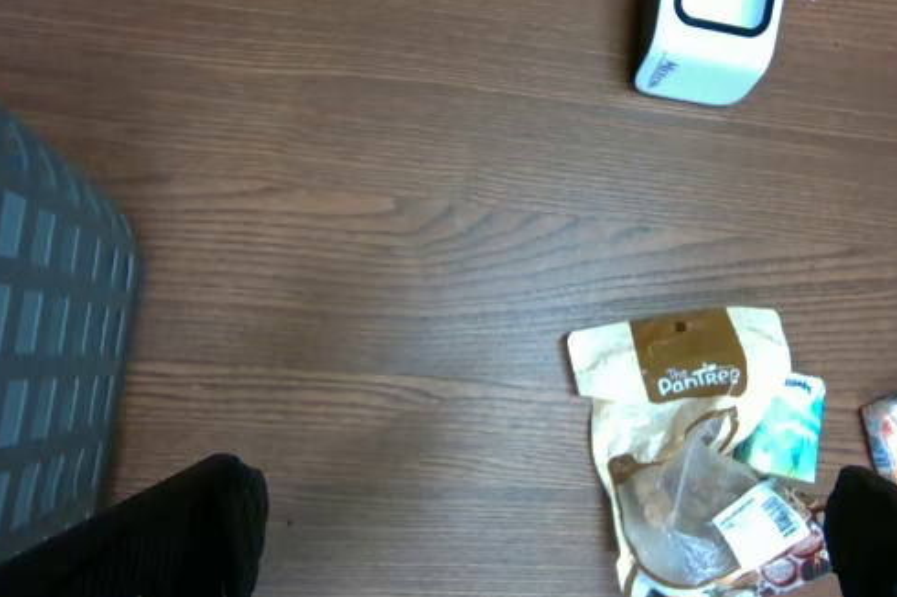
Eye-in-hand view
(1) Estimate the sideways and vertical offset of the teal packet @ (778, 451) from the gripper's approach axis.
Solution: right 6.6 inches; down 8.5 inches
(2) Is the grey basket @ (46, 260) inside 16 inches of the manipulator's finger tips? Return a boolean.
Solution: true
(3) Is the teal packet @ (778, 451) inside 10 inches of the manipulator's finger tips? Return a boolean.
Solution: false
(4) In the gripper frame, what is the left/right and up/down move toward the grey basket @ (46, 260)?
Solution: left 8.4 inches; down 1.2 inches
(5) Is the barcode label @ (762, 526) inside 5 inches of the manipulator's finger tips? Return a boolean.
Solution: false
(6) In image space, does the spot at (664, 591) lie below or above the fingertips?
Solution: below
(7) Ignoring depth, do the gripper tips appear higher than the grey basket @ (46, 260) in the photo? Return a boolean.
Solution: false
